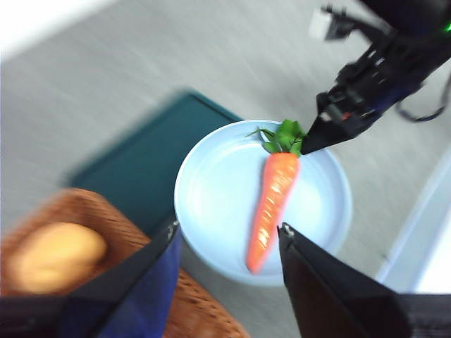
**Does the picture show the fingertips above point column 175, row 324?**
yes

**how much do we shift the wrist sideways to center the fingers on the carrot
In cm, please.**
right 6.1

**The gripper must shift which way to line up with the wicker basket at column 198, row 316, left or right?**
left

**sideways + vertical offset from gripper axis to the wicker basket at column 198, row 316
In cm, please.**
left 3.4, down 18.7

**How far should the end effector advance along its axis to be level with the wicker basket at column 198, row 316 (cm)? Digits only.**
14.3

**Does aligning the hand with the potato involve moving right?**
no

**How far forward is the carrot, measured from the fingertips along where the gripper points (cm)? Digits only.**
23.5

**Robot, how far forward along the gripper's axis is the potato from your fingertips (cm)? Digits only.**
17.3

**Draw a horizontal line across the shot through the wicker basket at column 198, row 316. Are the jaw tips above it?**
yes

